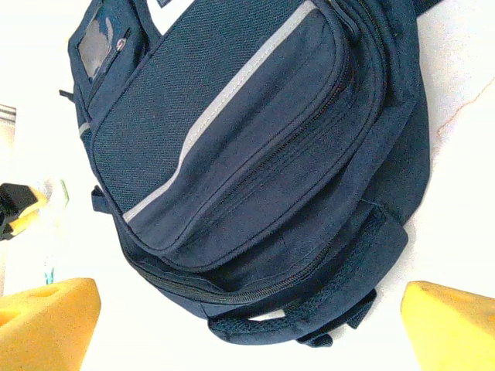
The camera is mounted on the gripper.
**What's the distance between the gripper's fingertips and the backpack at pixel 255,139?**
124 mm, roughly.

